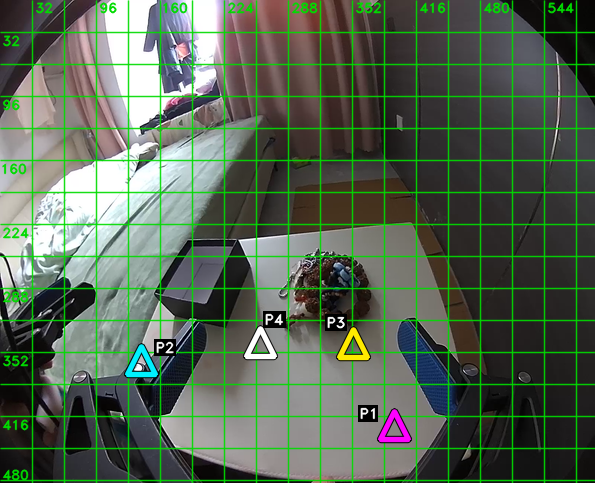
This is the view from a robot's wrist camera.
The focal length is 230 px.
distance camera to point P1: 168 millimeters
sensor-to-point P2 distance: 257 millimeters
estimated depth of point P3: 243 millimeters
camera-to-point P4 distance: 264 millimeters
